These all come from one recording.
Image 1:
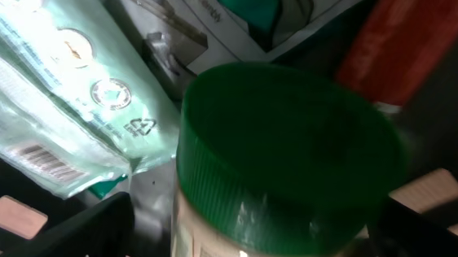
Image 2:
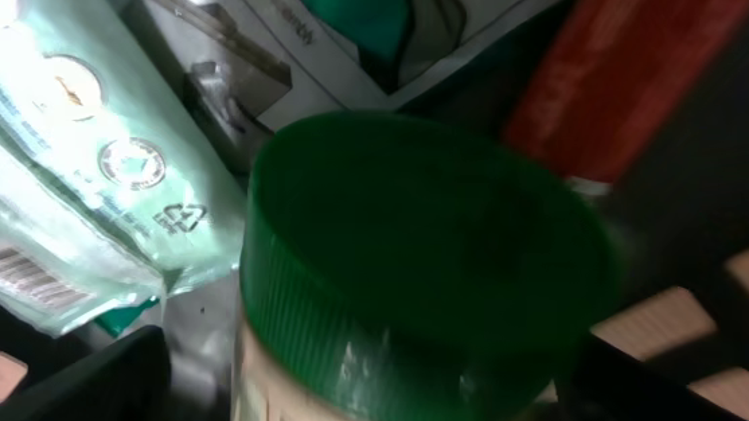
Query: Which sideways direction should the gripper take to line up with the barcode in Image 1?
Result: left
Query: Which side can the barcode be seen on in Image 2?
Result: left
